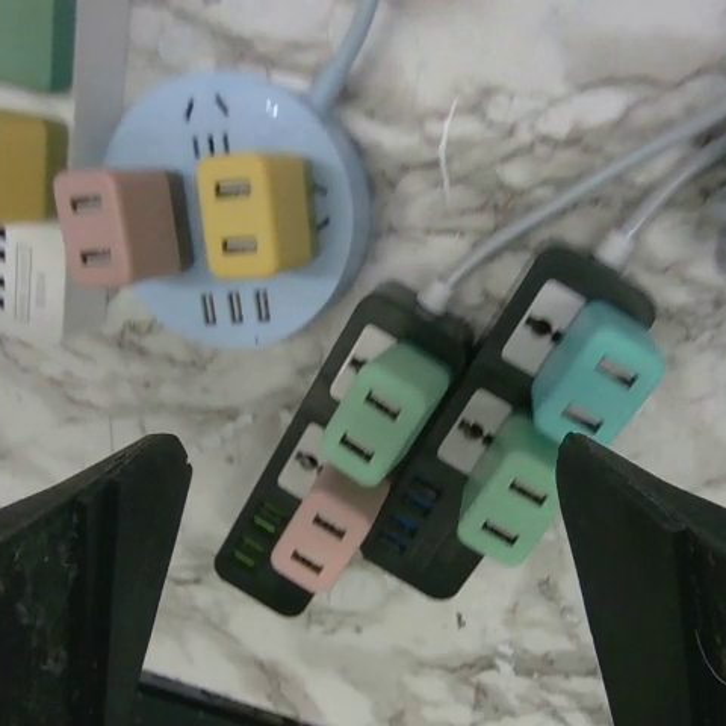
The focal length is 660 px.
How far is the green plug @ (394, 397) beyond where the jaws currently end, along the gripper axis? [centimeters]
Approx. 4.9 centimeters

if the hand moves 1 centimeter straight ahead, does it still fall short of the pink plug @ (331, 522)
Yes

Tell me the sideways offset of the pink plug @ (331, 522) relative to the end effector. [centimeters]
Left by 1.6 centimeters

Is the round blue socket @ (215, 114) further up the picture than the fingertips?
Yes

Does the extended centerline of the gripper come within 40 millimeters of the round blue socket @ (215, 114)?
No

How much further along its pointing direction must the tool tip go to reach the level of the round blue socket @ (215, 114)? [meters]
Approx. 0.152 meters

